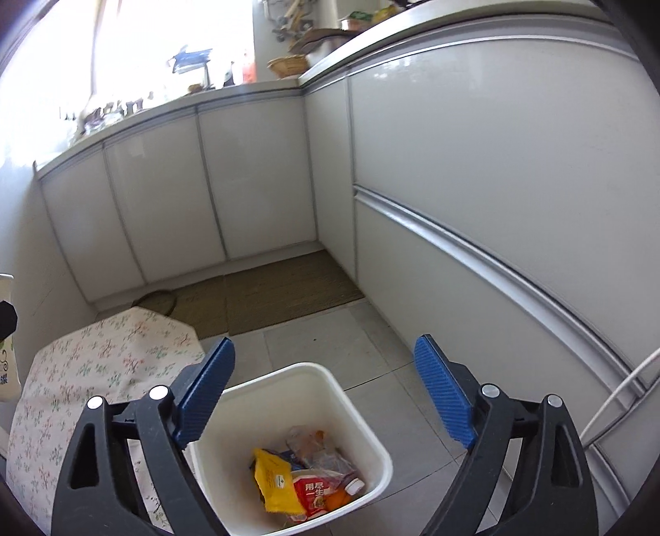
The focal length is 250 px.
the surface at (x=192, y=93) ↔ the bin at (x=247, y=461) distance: 142.2 centimeters
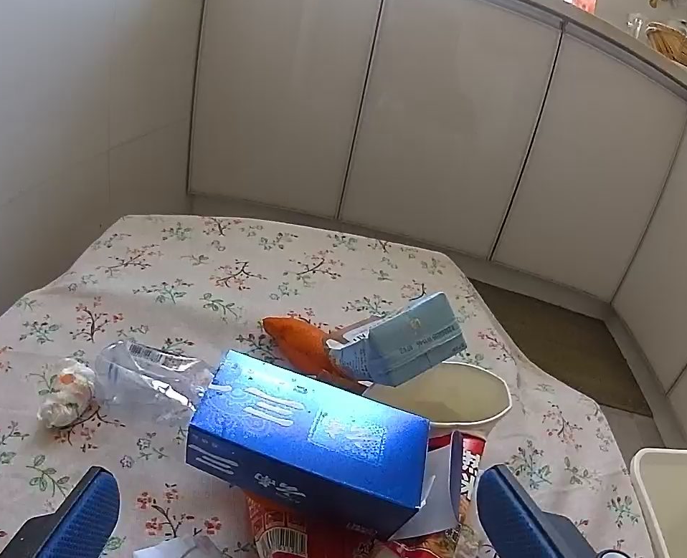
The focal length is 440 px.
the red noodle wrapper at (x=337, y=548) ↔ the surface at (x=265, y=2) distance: 102.4 centimeters
